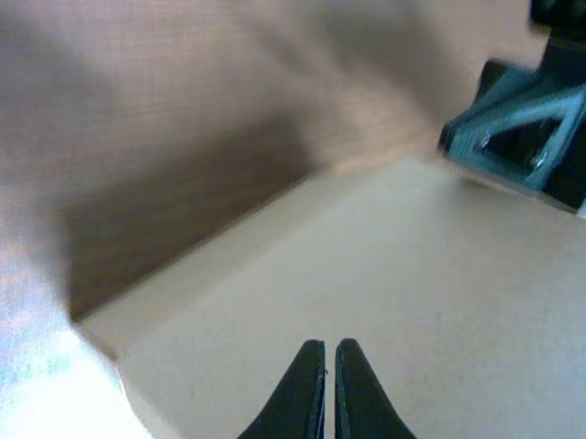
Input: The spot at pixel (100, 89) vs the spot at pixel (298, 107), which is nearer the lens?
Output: The spot at pixel (100, 89).
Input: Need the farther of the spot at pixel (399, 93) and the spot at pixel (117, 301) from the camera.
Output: The spot at pixel (399, 93).
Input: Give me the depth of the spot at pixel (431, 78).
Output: ~44.1 cm.
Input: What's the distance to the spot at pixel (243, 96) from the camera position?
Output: ~29.0 cm.
